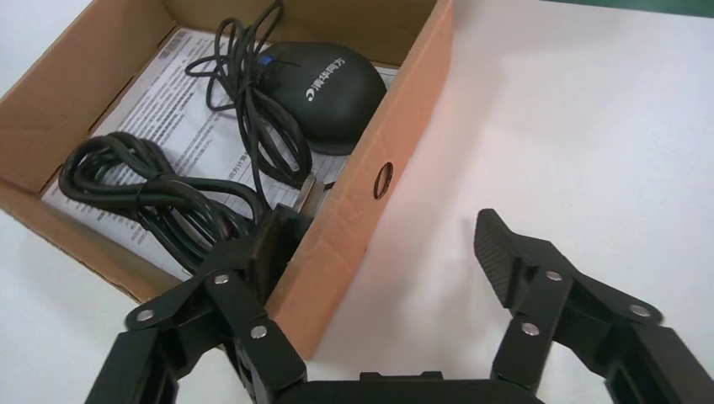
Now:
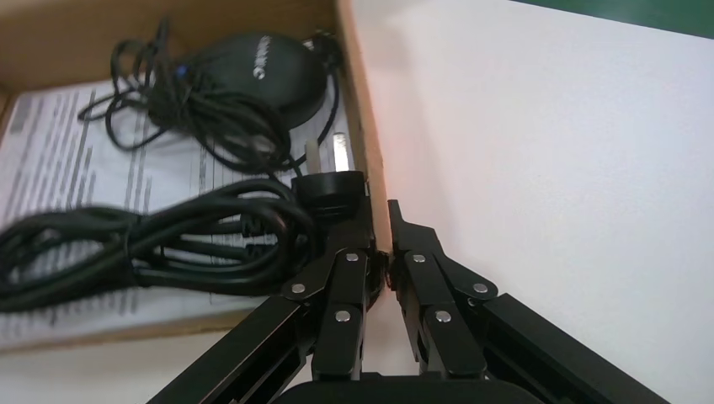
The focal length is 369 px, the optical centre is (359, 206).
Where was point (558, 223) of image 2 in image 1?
[663, 243]
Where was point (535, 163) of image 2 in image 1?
[627, 176]
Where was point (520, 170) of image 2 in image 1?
[610, 185]
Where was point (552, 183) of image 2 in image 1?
[650, 198]
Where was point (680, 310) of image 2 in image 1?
out of view
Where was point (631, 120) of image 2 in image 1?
out of view
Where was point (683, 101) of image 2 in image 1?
out of view
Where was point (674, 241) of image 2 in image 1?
out of view
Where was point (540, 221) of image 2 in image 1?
[640, 242]
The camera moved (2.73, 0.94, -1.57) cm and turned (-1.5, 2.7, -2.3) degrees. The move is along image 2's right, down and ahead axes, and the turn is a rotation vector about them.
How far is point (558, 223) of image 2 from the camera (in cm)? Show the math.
Match in image 1: (663, 243)
Lens distortion: small
Without the rotation = (663, 243) rotated by (1.5, -2.7, 2.3) degrees = (633, 243)
Parallax in x = 633 - 558 = 75 px
Pixels from centre = 633 - 359 = 274 px
Depth = (focal length * move right - pixels from centre * move ahead) / parallax = (369 * 2.73 - 274 * (-1.57)) / 75 = (1007.37 - (-430.18)) / 75 = 1437.55 / 75 = 19.2 cm
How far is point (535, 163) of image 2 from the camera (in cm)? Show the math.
Match in image 1: (627, 176)
Lens distortion: small
Without the rotation = (627, 176) rotated by (1.5, -2.7, 2.3) degrees = (603, 178)
Parallax in x = 603 - 535 = 68 px
Pixels from centre = 603 - 359 = 244 px
Depth = (focal length * move right - pixels from centre * move ahead) / parallax = (369 * 2.73 - 244 * (-1.57)) / 68 = (1007.37 - (-383.08)) / 68 = 1390.45 / 68 = 20.4 cm
